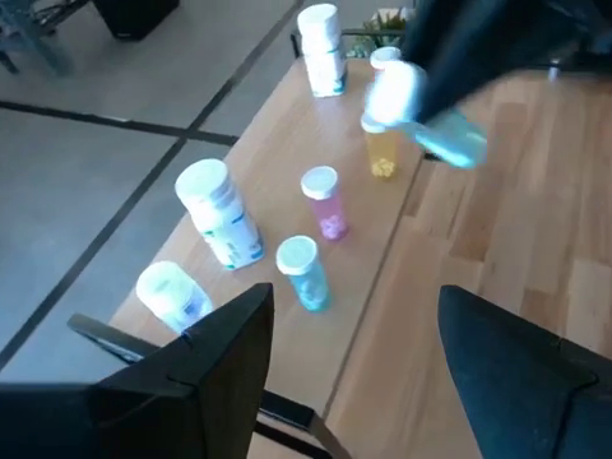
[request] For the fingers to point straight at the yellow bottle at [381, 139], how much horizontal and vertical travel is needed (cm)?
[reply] 3.4 cm right and 1.2 cm up
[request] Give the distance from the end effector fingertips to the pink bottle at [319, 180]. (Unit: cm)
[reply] 20.1 cm
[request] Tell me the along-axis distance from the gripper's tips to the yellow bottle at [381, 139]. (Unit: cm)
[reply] 24.7 cm
